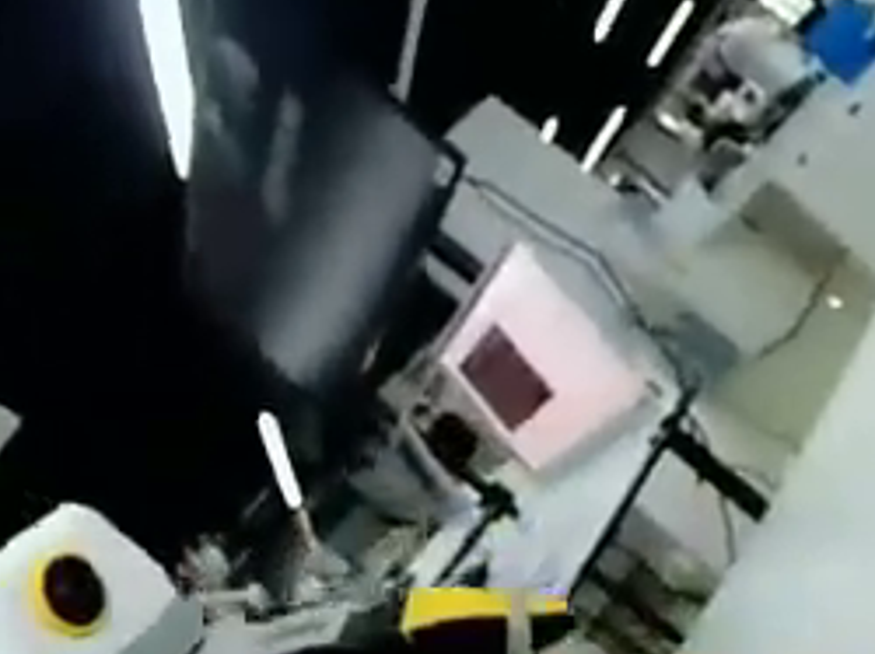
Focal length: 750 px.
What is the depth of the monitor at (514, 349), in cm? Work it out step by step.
Physical span ≈ 22.8 cm
Edges: (471, 301), (594, 440)
Span in pixels = √((594 − 471)² + (440 − 301)²) = 186 px
Distance = focal length × physical span ÷ span in pixels = 750 × 22.8 ÷ 186 = 91.9 cm
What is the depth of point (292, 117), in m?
0.71
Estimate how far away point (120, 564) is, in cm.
19.9
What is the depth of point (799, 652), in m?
0.47
